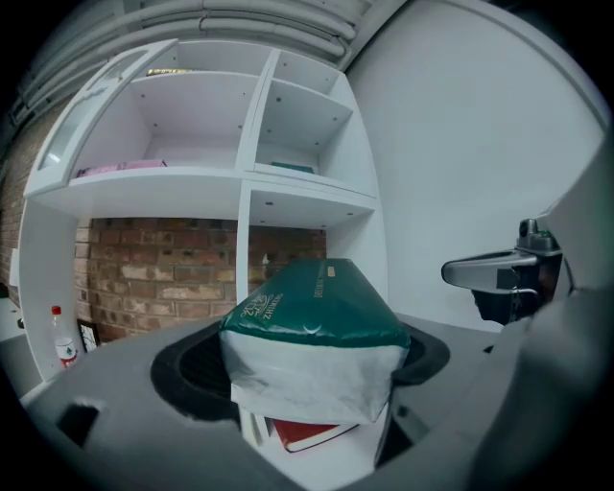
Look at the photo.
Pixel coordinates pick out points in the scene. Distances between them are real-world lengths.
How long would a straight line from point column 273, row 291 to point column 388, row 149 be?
About 0.864 m
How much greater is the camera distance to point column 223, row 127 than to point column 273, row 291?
About 0.268 m
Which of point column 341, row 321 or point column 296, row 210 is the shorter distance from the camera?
Point column 341, row 321
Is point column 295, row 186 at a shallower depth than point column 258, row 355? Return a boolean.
False
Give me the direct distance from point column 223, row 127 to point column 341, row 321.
About 0.614 m
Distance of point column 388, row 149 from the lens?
About 0.616 m
